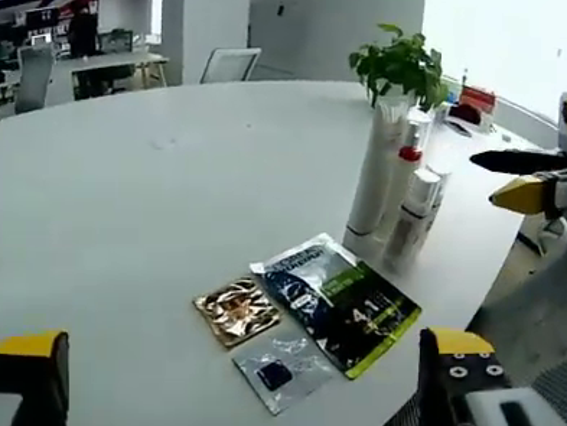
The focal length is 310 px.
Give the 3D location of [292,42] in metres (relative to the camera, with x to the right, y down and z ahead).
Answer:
(0.156, -1.922, 3.087)

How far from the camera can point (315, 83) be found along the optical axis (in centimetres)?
147.6

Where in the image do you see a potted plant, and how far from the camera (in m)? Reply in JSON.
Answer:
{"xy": [397, 68], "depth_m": 0.915}

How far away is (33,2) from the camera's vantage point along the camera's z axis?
9.820ft

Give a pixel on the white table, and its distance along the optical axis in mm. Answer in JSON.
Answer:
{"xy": [116, 184], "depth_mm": 434}

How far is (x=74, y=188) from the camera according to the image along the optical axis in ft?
1.333

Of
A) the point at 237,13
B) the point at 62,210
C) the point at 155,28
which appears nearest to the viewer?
the point at 62,210

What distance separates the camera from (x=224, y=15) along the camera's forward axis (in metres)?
2.511

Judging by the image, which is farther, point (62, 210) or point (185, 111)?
point (185, 111)

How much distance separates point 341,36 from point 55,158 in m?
2.909

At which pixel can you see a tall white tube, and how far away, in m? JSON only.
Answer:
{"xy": [372, 172], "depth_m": 0.306}

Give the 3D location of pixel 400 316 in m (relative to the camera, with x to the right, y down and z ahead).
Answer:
(0.124, 0.107, 0.288)

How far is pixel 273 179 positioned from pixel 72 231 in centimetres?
32.2

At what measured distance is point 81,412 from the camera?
0.514 ft

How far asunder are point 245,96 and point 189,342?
3.130 feet

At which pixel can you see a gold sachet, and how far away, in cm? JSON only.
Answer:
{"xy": [237, 311], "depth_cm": 27.6}

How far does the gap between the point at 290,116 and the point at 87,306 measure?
0.754 meters

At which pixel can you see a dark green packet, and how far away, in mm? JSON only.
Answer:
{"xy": [344, 302], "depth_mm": 298}

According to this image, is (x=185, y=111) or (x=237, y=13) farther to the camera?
(x=237, y=13)

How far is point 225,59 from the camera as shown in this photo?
1.242 meters

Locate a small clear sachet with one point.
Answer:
(279,371)

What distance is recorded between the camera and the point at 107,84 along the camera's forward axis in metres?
2.824

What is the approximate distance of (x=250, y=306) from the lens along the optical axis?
0.283 m
